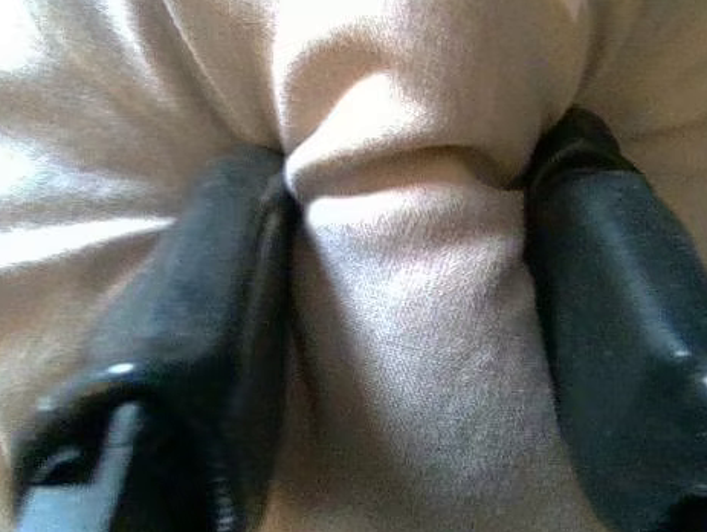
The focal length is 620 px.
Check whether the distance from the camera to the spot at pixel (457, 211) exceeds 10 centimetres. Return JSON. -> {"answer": false}
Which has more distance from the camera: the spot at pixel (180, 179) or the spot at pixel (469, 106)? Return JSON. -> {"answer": "spot at pixel (180, 179)"}
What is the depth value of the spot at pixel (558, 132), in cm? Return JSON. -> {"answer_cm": 8.0}
